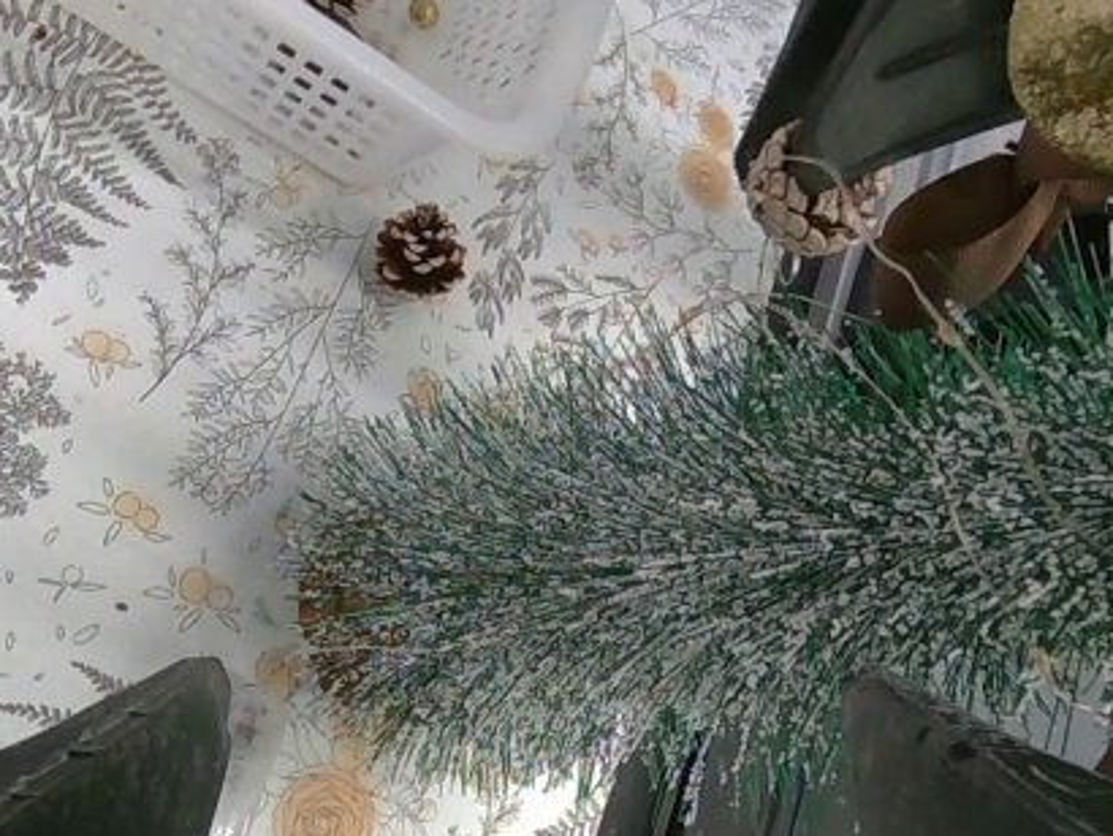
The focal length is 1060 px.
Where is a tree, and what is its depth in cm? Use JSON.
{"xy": [661, 536], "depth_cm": 22.0}
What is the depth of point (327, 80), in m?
0.372
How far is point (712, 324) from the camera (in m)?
0.567
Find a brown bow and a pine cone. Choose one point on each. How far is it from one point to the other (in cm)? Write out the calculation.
Brown bow: at (992, 215), depth ~ 21.2 cm
Pine cone: at (419, 256), depth ~ 43.3 cm
Offset in the image plane ~ 15.0 cm
Depth offset = 43.3 - 21.2 = 22.1 cm
Distance = sqrt(offset in the image plane**2 + depth offset**2) = sqrt(15.0**2 + 22.1**2) = 26.7 cm
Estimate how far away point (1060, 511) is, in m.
0.158
